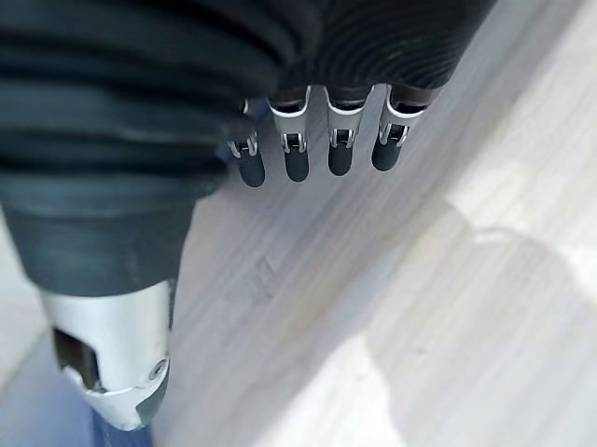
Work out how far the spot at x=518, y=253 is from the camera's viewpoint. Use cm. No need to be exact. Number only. 16
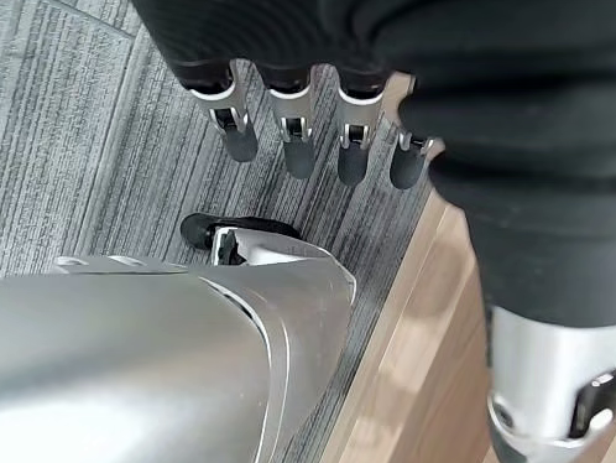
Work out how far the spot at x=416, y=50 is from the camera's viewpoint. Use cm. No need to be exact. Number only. 6
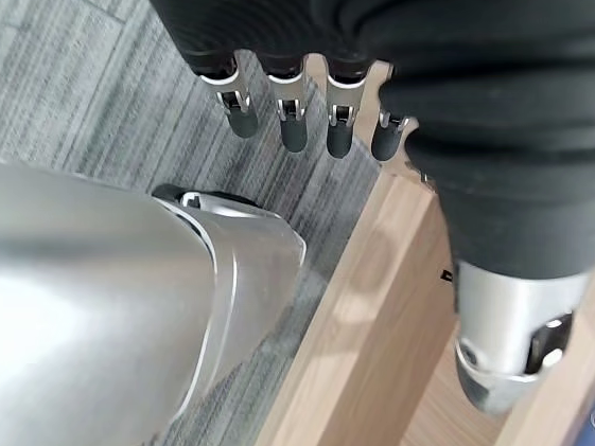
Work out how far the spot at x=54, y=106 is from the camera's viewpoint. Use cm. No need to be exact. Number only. 50
